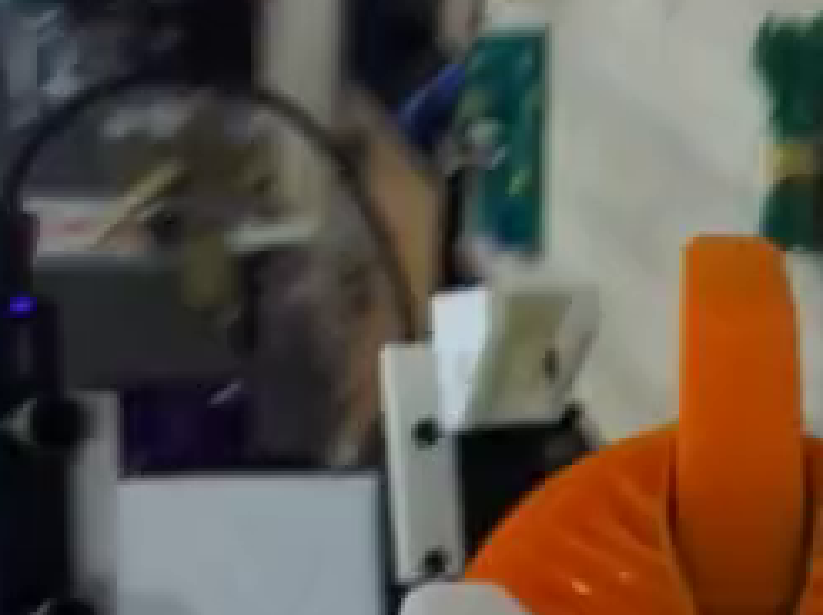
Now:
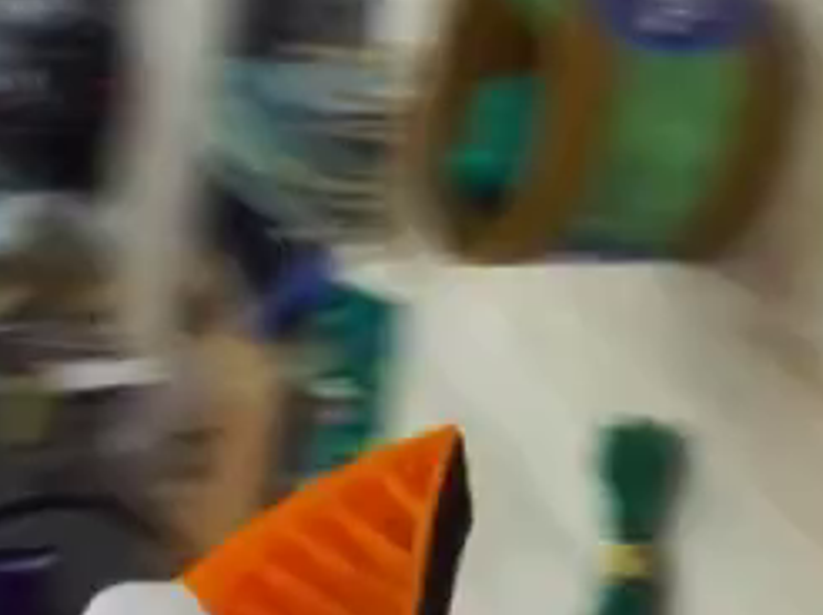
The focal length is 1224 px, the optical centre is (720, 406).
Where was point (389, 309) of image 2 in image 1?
[531, 40]
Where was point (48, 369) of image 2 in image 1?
[222, 234]
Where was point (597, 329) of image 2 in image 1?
out of view
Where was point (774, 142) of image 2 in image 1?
out of view
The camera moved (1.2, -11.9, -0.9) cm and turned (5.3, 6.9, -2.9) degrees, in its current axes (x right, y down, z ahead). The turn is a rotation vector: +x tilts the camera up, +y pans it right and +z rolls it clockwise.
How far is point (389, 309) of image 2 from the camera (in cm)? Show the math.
In image 1: (531, 40)
Lens distortion: small
Corrected for the turn = (531, 40) rotated by (-5.3, -6.9, 2.9) degrees = (399, 140)
Parallax in y = 140 - 309 = -169 px
Pixels from centre = 140 - 406 = -266 px
Depth = (focal length · move down - pixels from centre · move ahead) / parallax = (1224 · (-11.9) - (-266) · (-0.9)) / (-169) = (-14565.6 - 239.4) / (-169) = -14805 / (-169) = 87.6 cm
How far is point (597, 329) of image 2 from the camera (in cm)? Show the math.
In image 1: out of view, so can't triangulate
Depth by eye ≈ 58.8 cm
